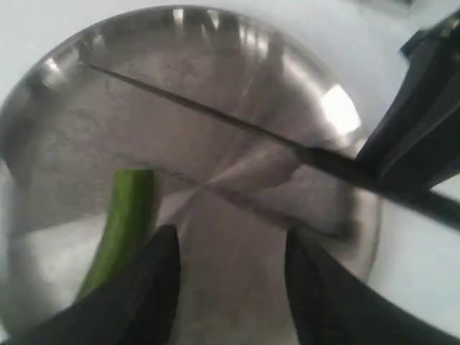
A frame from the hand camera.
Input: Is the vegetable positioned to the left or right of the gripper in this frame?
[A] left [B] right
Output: A
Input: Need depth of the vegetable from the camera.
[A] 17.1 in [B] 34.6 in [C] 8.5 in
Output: C
